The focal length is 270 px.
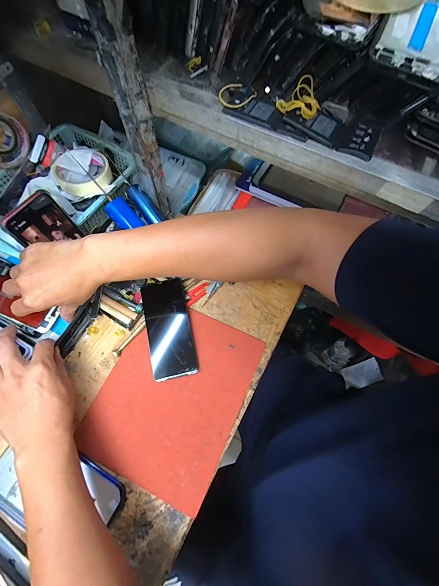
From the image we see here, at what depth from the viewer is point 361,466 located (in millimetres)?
260

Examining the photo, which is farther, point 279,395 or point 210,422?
point 279,395

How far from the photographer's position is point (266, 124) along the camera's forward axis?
30.3 centimetres

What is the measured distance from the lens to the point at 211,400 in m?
0.406

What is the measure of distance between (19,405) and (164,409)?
0.180 m

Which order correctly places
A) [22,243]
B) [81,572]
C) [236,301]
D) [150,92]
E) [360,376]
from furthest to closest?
[360,376] → [236,301] → [22,243] → [150,92] → [81,572]

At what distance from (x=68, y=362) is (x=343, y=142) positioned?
48.5 centimetres

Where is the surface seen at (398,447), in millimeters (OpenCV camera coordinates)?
(156, 134, 233)

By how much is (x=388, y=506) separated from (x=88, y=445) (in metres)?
0.361

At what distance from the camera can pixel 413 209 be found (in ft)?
0.969

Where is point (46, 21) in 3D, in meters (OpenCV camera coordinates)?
(-0.229, -0.357, 0.353)

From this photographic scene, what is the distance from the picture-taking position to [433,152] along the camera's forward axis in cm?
28.4

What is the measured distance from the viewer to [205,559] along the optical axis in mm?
409

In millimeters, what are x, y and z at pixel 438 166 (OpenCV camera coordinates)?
(234, -135, 286)

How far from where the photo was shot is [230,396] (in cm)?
41.0

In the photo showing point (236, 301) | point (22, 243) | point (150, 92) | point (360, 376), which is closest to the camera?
point (150, 92)

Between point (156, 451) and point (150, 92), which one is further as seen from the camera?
point (156, 451)

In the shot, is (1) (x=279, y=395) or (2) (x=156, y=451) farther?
(1) (x=279, y=395)

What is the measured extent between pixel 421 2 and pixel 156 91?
0.281 m

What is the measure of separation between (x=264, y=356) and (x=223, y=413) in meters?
0.109

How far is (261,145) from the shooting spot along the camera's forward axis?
1.065ft

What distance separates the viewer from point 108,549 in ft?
0.880

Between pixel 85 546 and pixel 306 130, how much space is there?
48.1 cm
